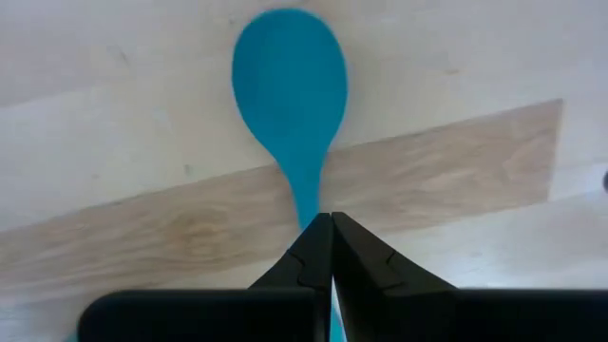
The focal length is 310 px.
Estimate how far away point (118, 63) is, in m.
0.102
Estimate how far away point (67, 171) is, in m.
0.119
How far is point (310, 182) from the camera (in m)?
0.123
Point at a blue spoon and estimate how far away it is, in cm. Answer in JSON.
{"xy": [290, 86], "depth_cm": 10.6}
